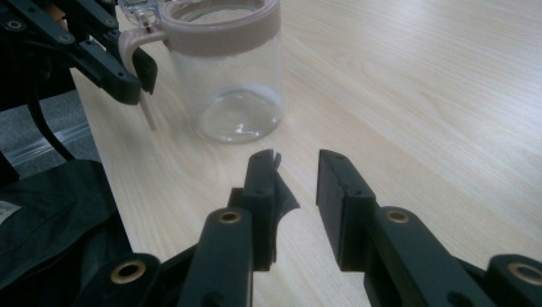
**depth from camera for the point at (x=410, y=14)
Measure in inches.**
13.8

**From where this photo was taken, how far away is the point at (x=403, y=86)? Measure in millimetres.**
255

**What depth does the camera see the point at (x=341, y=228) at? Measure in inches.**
3.0

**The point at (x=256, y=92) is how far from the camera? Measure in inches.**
7.9

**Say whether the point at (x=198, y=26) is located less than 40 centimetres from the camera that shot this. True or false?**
true

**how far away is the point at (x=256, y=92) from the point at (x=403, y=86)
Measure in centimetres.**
14.5

